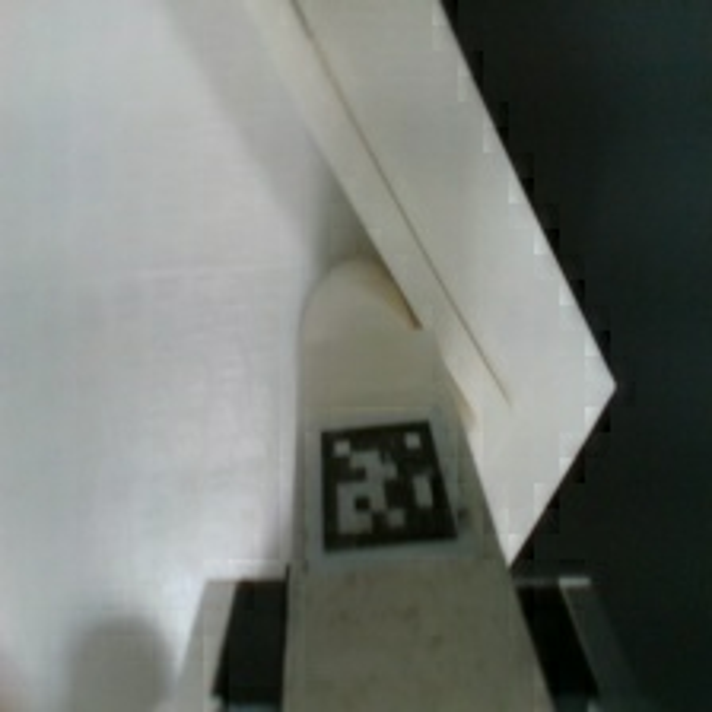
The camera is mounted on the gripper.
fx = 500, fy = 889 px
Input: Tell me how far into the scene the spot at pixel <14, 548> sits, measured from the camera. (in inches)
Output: 5.6 inches
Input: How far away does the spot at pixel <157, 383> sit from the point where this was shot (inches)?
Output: 5.4 inches
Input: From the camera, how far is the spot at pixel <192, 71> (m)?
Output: 0.121 metres
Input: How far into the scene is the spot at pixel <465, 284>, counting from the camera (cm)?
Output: 11.7 centimetres
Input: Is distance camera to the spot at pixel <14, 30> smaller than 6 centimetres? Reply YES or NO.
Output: NO
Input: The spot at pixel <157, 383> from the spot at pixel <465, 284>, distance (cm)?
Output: 8.4 centimetres
